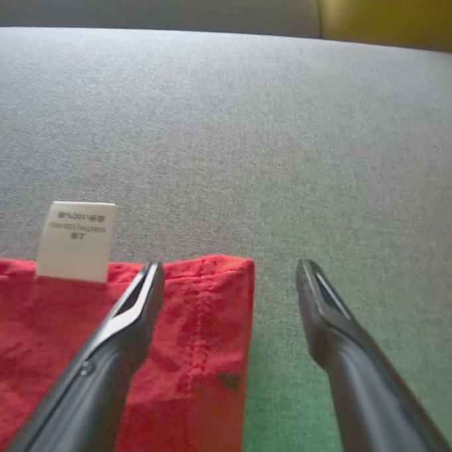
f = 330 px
Input: Please work out how wide the label at 76,241 is. I need it in centimeters. Return JSON.
Output: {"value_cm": 2.8}
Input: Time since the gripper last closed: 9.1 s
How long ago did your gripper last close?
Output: 9.1 s
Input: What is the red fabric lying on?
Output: A grey surface
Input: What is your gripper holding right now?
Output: It does not appear to be holding anything; its fingers are open.
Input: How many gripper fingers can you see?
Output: Two
